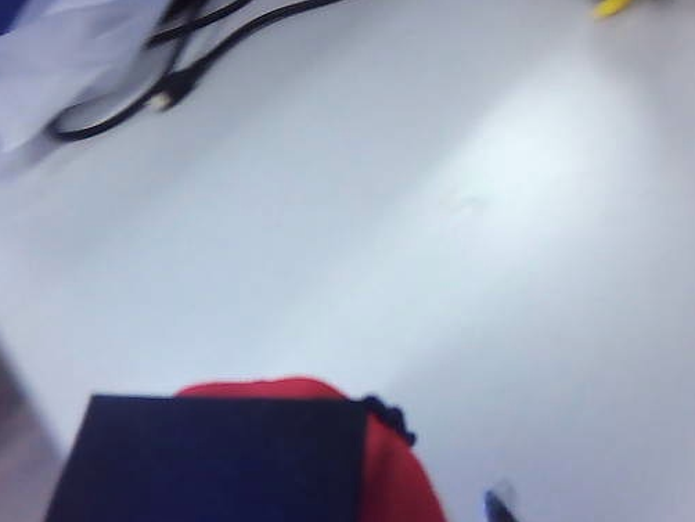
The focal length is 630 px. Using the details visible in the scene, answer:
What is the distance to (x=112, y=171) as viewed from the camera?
305 millimetres

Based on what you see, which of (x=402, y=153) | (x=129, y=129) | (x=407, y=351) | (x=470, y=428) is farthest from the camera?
(x=129, y=129)

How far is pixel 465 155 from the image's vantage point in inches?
9.15

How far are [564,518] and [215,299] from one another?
0.14 metres

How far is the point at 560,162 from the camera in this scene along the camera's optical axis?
0.21 meters

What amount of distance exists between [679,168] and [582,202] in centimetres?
3.1

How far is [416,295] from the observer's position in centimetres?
20.3

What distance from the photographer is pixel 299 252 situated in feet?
0.76

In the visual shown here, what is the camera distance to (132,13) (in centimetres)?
33.3

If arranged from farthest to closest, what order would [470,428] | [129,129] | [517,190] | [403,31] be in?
[129,129]
[403,31]
[517,190]
[470,428]

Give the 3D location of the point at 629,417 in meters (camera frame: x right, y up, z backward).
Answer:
(0.071, -0.040, -0.159)

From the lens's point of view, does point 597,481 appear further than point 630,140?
No

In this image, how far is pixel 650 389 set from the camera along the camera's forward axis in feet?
0.53

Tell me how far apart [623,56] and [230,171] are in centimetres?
16.4

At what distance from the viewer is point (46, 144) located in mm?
342

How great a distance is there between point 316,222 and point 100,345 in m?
0.09

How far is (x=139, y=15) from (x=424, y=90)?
0.546 feet

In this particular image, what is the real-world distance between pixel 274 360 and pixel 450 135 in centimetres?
10.9

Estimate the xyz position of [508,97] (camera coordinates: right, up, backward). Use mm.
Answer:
(62, 63, -243)

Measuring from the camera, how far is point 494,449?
166 millimetres

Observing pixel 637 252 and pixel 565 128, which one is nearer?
pixel 637 252

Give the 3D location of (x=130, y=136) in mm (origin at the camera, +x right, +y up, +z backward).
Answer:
(-109, 63, -318)

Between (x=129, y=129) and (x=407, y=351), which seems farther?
(x=129, y=129)
